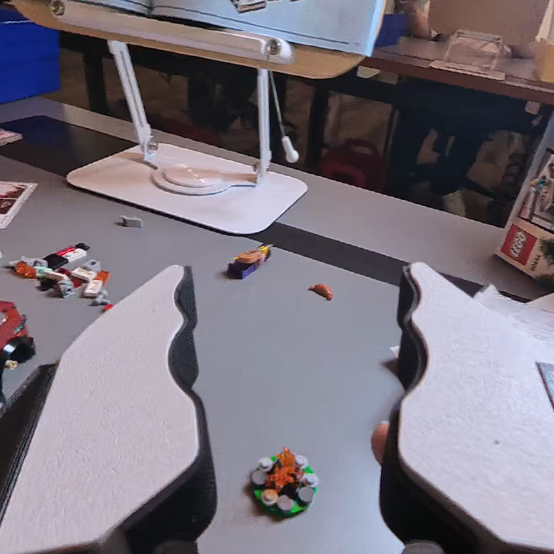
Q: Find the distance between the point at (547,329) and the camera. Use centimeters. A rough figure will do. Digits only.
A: 32
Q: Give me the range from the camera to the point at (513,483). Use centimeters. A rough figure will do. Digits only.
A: 7
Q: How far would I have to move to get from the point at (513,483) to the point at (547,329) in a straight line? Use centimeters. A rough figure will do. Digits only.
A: 30
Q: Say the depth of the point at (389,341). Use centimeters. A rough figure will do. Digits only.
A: 34
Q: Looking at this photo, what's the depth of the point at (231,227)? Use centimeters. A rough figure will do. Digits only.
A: 45
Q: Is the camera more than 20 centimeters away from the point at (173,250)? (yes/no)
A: yes
